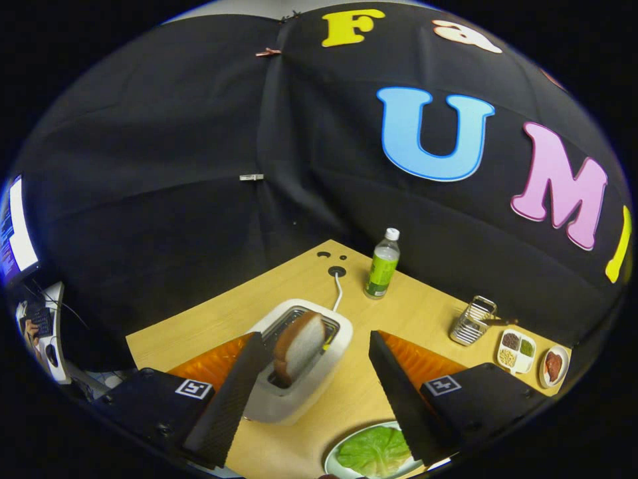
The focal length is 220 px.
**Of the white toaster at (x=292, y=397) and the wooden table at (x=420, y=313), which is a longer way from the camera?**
The wooden table.

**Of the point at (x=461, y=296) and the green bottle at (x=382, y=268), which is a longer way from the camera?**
The point at (x=461, y=296).

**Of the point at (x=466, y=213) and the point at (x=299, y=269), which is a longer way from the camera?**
The point at (x=299, y=269).

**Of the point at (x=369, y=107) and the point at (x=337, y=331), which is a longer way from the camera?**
The point at (x=369, y=107).

